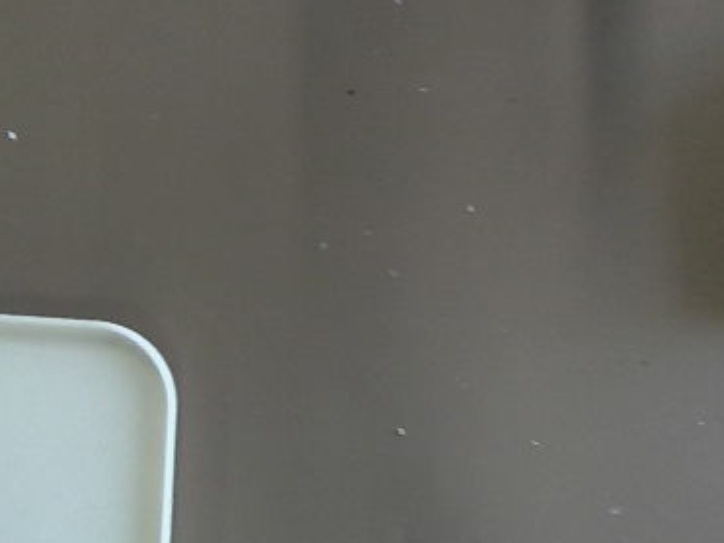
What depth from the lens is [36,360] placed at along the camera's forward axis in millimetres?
405

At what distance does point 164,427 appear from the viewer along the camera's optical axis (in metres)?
0.40

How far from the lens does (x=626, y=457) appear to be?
1.237ft

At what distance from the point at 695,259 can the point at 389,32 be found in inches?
6.29

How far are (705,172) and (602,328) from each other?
3.06 inches

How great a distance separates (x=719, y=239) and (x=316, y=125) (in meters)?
0.18

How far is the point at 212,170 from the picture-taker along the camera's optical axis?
15.57 inches

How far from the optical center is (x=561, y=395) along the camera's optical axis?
38.0 cm

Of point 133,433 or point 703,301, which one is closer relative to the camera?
point 703,301

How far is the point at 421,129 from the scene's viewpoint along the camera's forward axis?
1.258 ft

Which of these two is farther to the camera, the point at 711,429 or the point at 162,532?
the point at 162,532

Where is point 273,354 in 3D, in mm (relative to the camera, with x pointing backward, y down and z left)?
(-394, 35, 38)

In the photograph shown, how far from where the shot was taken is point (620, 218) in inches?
14.73

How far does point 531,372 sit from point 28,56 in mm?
256

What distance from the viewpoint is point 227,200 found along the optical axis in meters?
0.40

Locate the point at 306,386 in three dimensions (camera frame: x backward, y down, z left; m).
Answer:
(-0.393, 0.049, 0.023)

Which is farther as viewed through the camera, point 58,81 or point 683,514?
point 58,81

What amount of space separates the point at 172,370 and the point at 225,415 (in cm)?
3.0

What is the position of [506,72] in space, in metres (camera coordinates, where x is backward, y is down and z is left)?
(-0.378, -0.084, -0.061)

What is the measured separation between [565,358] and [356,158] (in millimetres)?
122

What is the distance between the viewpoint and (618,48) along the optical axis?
0.37m
